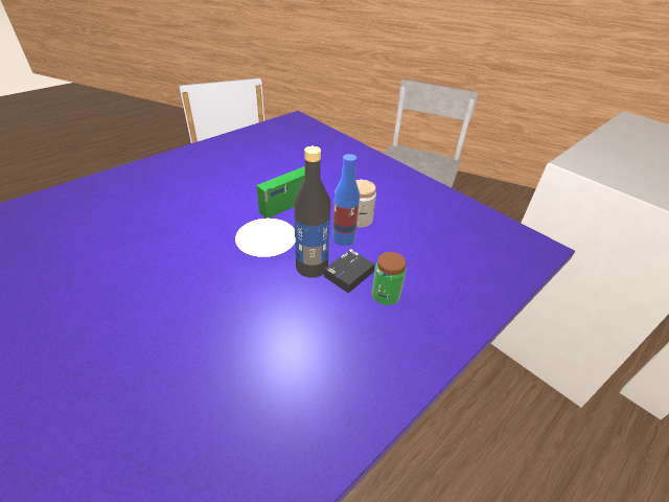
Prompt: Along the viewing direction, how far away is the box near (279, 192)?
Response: around 105.1 centimetres

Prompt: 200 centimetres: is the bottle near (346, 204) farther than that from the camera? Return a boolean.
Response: false

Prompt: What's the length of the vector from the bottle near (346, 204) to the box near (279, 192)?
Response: around 22.3 centimetres

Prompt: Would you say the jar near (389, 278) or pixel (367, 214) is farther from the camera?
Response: pixel (367, 214)

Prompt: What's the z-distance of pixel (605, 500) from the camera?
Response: around 144.0 centimetres

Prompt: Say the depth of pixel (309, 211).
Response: around 79.1 centimetres

